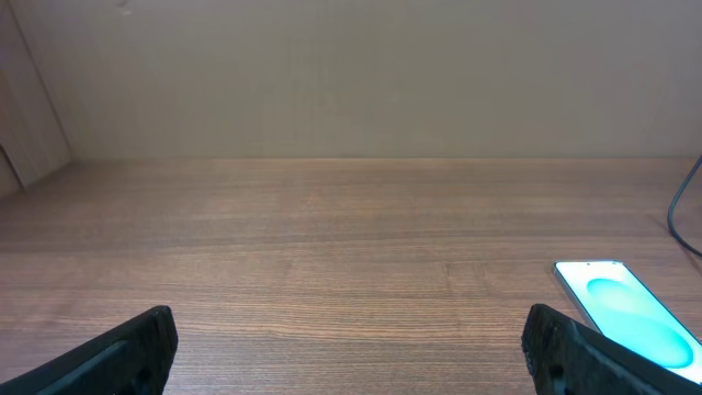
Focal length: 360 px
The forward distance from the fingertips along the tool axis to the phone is 17 cm.
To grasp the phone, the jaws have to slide right.
